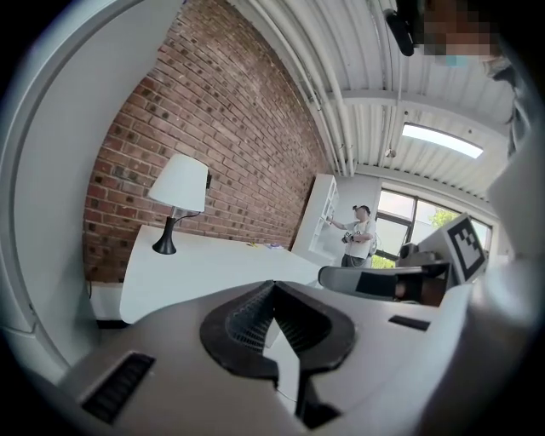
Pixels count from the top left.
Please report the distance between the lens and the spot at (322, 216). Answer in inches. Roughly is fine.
~73 in
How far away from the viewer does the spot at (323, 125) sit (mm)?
~1609 mm
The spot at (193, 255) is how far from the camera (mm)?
~507 mm
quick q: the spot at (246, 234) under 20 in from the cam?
no
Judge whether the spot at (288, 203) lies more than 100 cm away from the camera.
yes
